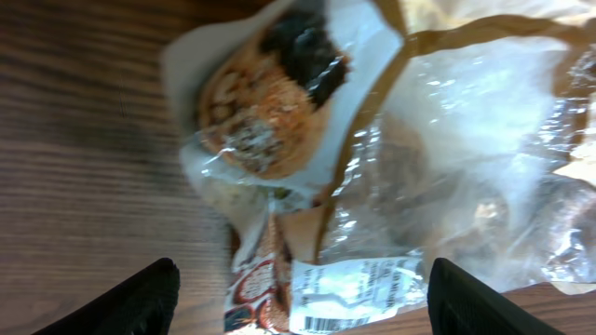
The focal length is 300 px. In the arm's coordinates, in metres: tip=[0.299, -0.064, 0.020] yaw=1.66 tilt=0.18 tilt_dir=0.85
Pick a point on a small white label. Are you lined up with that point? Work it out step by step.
Small white label: at (336, 310)
Going straight down, the gripper lands at: (296, 270)
Error right in the picture ≈ 0.013 m
Error up in the picture ≈ -0.018 m
Picture right, in the arm's axes = (cos(yaw), sin(yaw)) = (cos(1.66), sin(1.66)) = (-0.089, 0.996)
Picture up, in the arm's axes = (-sin(yaw), cos(yaw)) = (-0.996, -0.089)
Move = error right × picture right + error up × picture up = 0.013 × (-0.089, 0.996) + (-0.018) × (-0.996, -0.089) = (0.017, 0.015) m
Target = tip + move = (0.299, -0.064) + (0.017, 0.015) = (0.316, -0.049) m
Distance to move = √(0.017² + 0.015²) = 0.023 m
Lined up (within 0.02 m)? 0.023 ≥ 0.02, so no
